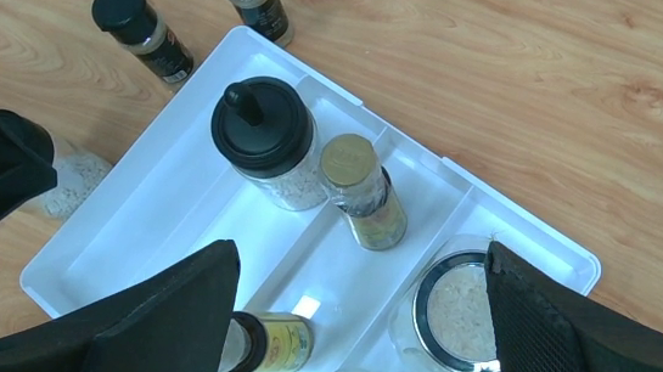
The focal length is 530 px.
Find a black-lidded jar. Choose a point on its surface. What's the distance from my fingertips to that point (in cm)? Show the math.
Where the fingertips would meet: pixel (356, 254), depth ≈ 14.9 cm
Black-lidded jar: pixel (125, 17), depth ≈ 37.6 cm
Forward = object depth - fingertip depth = 37.6 - 14.9 = 22.7 cm
Right of the fingertips ≈ -17.6 cm
Down from the fingertips ≈ -14.1 cm
Straight-line distance = sqrt(forward^2 + right^2 + down^2) = sqrt(22.7^2 + (-17.6)^2 + (-14.1)^2) = 32.0 cm
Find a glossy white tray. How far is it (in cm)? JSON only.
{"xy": [172, 201], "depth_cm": 44.2}
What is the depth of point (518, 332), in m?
0.11
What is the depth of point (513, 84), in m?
0.44
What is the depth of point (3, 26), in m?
0.52
